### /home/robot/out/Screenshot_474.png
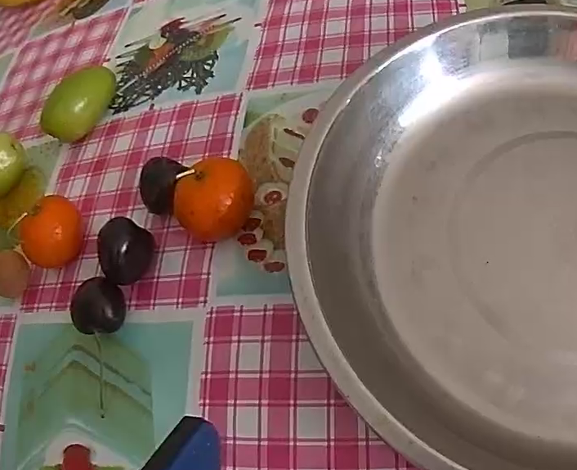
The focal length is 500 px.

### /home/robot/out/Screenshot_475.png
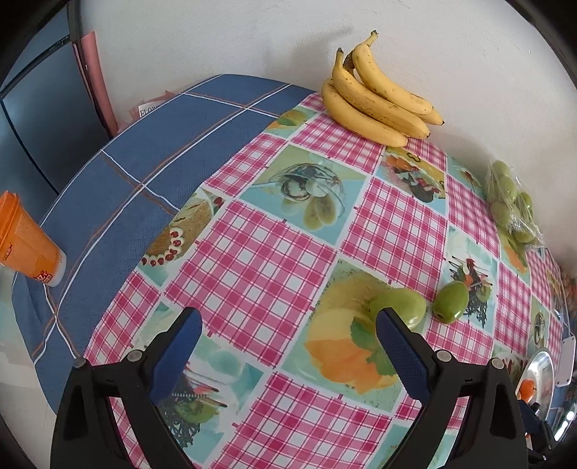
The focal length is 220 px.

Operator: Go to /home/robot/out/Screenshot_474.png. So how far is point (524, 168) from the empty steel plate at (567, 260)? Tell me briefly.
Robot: approx 4.9 cm
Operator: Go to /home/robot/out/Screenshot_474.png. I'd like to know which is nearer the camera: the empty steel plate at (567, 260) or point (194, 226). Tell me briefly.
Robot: I'd say the empty steel plate at (567, 260).
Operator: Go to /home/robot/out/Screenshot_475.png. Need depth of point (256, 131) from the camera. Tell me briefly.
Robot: Depth: 29.8 cm.
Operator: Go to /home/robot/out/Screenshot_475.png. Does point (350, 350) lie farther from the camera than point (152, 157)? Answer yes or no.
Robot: No
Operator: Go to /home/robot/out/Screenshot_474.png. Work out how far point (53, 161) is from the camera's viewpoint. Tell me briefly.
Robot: I'd say 30.2 cm.
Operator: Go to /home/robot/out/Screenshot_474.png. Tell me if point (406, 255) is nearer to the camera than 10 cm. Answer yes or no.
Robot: No
